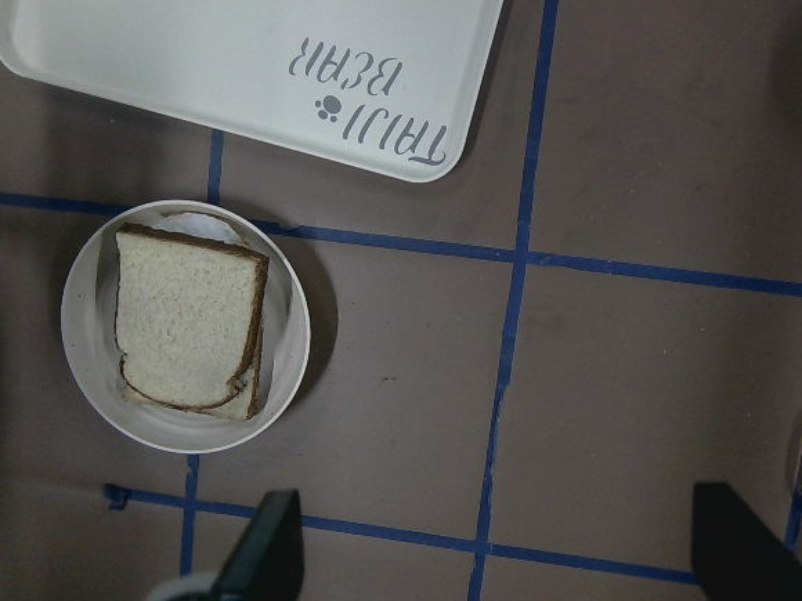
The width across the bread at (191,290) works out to 4.4 inches.
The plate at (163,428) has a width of 7.8 inches.
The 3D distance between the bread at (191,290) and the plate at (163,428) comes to 4.9 inches.
